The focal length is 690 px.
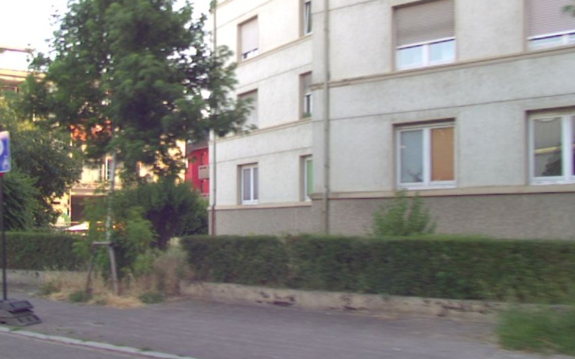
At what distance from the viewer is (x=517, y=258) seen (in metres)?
9.96

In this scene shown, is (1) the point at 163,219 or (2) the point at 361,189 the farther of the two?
(2) the point at 361,189

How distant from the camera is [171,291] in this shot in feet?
41.9

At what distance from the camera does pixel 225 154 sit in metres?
30.5

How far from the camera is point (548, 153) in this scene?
2011 centimetres

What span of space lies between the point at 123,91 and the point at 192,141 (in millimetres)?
1695

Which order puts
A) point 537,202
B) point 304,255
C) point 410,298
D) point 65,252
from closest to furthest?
point 410,298 < point 304,255 < point 65,252 < point 537,202

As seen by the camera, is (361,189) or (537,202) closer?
(537,202)

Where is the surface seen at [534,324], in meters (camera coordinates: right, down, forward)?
(2.87, 1.68, 8.66)

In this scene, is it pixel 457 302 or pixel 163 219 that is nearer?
pixel 457 302

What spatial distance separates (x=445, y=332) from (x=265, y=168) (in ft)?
61.6

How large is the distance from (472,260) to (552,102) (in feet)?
25.2

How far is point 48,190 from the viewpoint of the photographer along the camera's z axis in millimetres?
36883

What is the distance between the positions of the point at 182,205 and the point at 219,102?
16.5ft

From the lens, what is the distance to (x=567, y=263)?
972 cm

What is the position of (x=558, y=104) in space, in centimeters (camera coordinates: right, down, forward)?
(591, -161, 1658)

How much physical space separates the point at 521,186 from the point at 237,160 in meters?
14.9

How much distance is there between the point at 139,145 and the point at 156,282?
112 inches

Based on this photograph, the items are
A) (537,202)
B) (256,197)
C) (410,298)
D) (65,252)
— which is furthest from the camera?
(256,197)

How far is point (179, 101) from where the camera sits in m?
12.4

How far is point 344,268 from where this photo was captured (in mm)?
11407

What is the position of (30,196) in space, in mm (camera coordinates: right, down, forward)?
(-9602, 589, 24549)

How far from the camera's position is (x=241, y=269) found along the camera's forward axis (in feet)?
40.8
